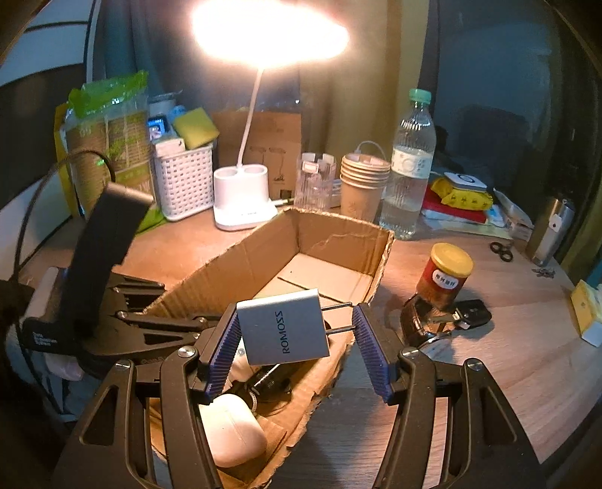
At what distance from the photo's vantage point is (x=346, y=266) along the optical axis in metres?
0.28

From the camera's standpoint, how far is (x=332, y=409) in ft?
0.49

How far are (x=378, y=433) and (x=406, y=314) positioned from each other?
11.3 centimetres

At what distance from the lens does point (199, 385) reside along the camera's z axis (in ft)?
0.21

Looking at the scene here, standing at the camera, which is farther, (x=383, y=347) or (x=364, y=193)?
(x=364, y=193)

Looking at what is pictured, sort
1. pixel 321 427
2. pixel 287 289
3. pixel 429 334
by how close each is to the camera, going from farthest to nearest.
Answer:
pixel 287 289 → pixel 429 334 → pixel 321 427

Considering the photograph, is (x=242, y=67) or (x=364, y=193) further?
(x=242, y=67)

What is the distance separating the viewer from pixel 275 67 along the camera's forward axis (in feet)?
1.17

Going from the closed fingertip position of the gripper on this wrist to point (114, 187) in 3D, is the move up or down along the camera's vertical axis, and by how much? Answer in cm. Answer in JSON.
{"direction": "up", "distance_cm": 6.5}

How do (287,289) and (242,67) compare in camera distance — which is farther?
(242,67)

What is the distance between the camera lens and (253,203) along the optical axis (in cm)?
38.1

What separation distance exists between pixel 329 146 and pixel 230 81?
26.3 centimetres

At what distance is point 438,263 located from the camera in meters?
0.21

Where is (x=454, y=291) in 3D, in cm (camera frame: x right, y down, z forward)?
(17.7, 5.1, 21.4)

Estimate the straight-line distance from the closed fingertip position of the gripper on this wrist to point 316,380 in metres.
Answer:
0.09

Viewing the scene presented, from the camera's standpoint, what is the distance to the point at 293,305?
0.346ft

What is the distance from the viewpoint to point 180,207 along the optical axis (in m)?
0.35

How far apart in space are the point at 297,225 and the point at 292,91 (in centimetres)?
30.0

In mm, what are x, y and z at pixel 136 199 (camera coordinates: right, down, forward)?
(-80, -23, 93)

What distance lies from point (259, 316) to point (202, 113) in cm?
36.0

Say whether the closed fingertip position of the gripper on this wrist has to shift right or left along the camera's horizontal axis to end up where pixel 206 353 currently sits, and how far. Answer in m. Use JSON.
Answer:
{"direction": "left", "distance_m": 0.035}

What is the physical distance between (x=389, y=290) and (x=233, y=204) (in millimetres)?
272

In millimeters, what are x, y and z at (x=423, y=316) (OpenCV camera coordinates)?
(129, 72, 205)

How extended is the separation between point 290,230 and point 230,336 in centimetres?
19.9

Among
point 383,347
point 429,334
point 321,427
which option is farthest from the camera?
point 429,334

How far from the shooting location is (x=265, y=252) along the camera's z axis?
0.25 meters

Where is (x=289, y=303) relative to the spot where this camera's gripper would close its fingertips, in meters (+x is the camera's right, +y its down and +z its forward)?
(-0.005, -0.010, -0.023)
